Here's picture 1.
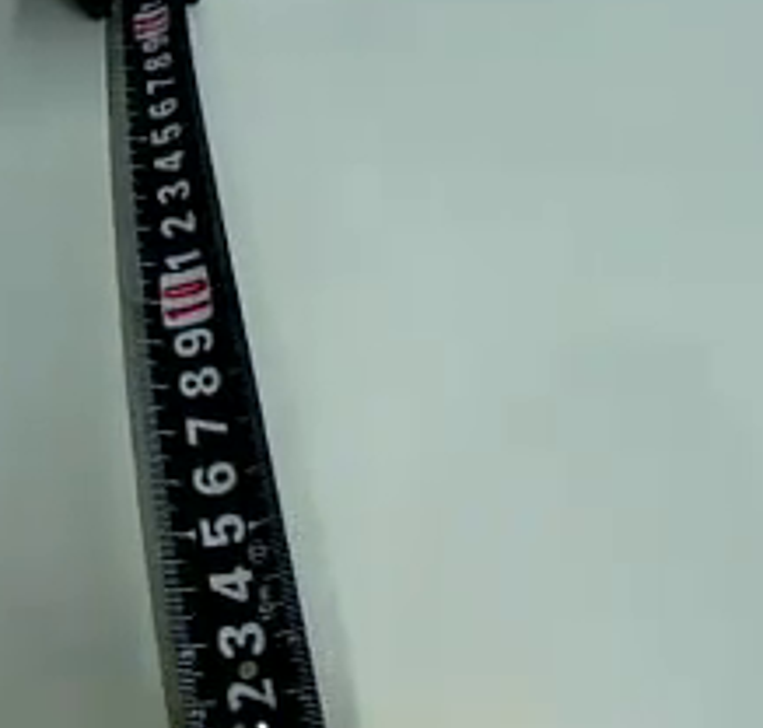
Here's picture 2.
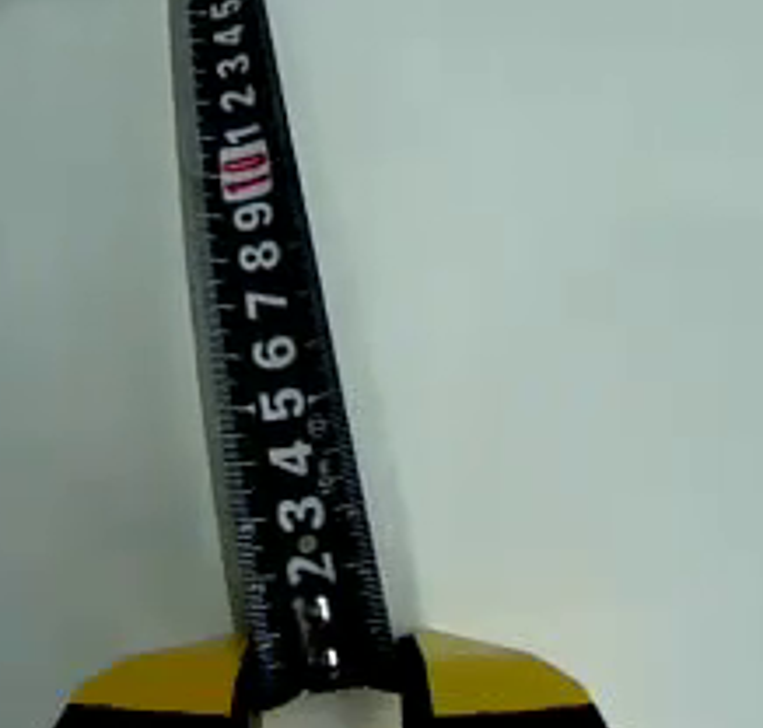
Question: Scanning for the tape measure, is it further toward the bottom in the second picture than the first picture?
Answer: no

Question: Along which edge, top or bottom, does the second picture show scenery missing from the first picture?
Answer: bottom

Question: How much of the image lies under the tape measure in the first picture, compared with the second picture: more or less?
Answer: less

